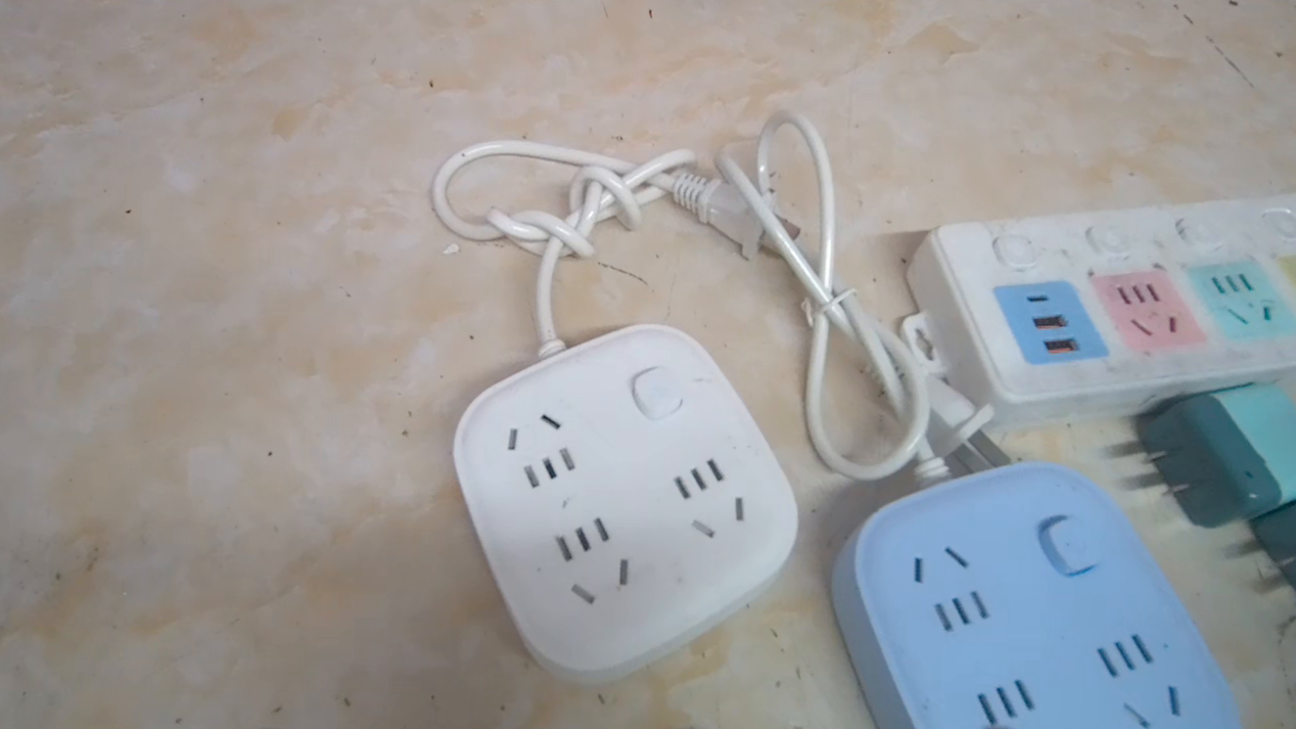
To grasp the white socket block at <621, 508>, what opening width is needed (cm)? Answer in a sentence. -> Width-wise, the white socket block at <621, 508> comes in at 9.7 cm.
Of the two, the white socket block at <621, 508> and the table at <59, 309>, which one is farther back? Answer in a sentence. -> Checking the white socket block at <621, 508> against the table at <59, 309>, the farther from the camera turns out to be the table.
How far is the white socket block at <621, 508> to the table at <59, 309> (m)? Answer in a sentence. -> The segment joining the white socket block at <621, 508> and the table at <59, 309> has a length of 0.244 m.
